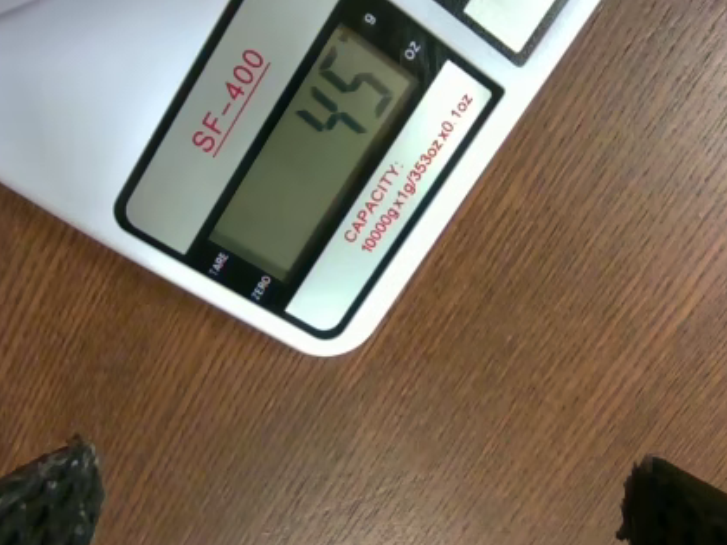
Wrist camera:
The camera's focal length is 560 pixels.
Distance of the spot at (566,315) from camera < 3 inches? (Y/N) N
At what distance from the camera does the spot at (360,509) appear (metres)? 0.157 metres
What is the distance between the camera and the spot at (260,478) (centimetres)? 15.5 centimetres
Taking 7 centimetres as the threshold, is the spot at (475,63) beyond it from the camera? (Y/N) Y
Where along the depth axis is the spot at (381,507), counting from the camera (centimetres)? 15.7 centimetres
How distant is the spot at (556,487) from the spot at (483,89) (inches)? 4.4 inches
